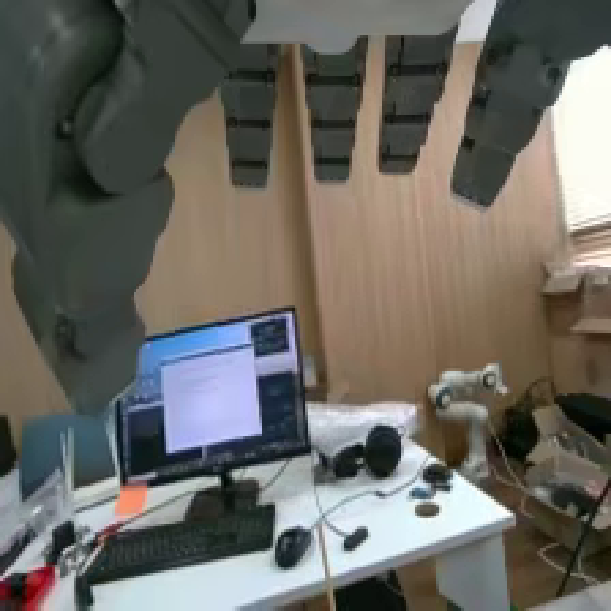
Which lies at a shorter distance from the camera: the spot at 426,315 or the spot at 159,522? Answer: spot at 159,522
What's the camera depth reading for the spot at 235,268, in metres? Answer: 2.68
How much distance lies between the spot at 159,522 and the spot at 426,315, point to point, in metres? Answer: 2.20
